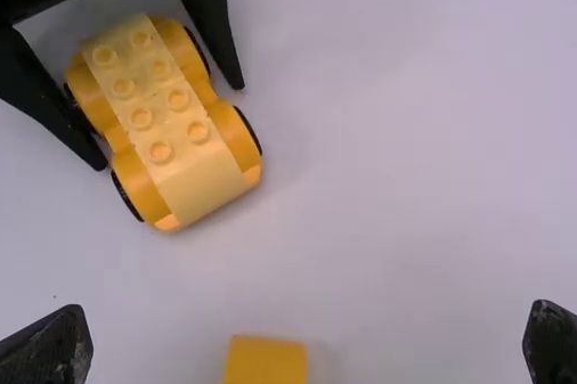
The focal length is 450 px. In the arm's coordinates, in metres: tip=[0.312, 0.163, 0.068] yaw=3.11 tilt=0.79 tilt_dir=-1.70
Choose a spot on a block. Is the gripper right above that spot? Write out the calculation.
Block: at (262, 378)
Where the gripper would land: (286, 324)
Offset right in the picture ≈ -0.010 m
Offset up in the picture ≈ -0.019 m
Picture right, in the arm's axes = (cos(yaw), sin(yaw)) = (cos(3.11), sin(3.11)) = (-1.000, 0.032)
Picture up, in the arm's axes = (-sin(yaw), cos(yaw)) = (-0.032, -1.000)
Move = offset right × picture right + offset up × picture up = -0.010 × (-1.000, 0.032) + (-0.019) × (-0.032, -1.000) = (0.011, 0.019) m
New position = tip + move = (0.312, 0.163) + (0.011, 0.019) = (0.323, 0.182) m
Length of the move = √(0.011² + 0.019²) = 0.022 m
Lined up (within 0.02 m)? 0.022 ≥ 0.02, so no
